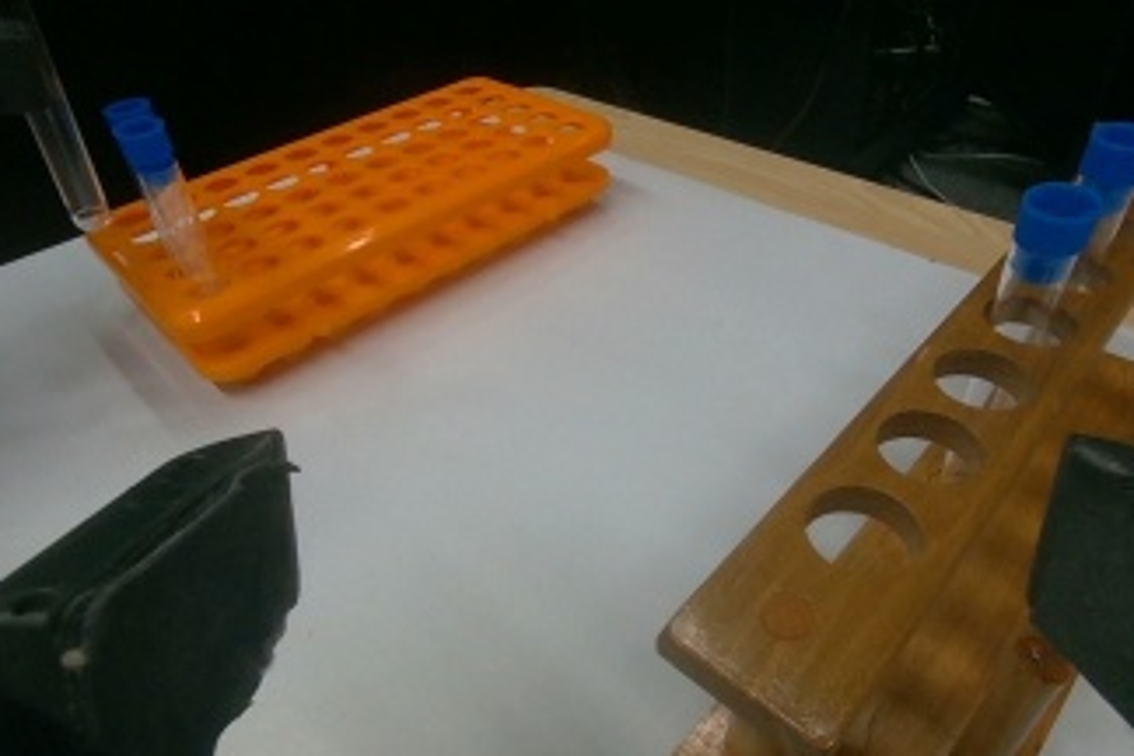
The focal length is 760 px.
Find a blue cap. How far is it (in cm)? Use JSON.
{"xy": [1128, 145], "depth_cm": 19.4}
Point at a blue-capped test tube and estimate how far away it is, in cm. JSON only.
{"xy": [138, 131], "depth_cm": 26.3}
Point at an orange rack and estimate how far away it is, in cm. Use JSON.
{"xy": [355, 215], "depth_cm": 34.7}
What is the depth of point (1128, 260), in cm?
21.3
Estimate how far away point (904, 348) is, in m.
0.325
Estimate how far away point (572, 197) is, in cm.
40.9
